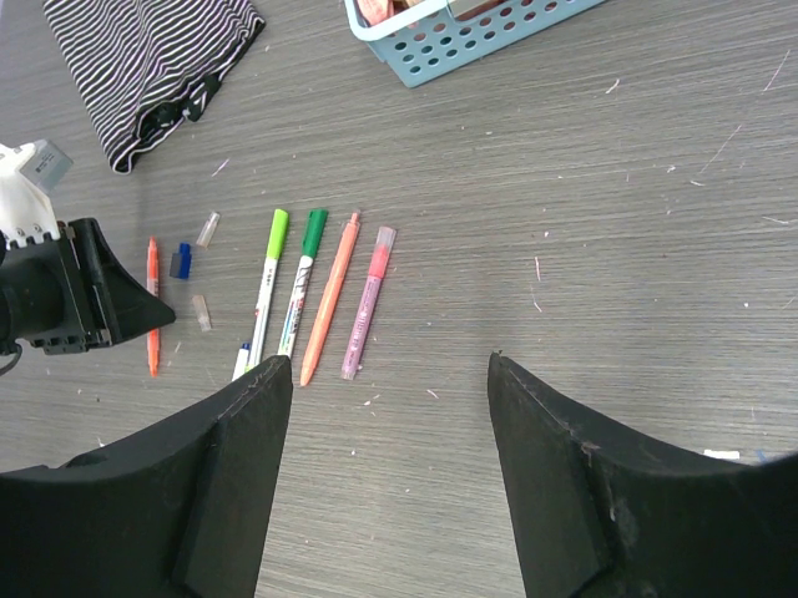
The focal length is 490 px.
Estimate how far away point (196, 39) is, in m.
0.491
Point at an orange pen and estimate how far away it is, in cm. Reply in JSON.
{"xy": [350, 233], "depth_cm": 38.8}
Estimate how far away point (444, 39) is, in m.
0.345
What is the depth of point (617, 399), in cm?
30.4
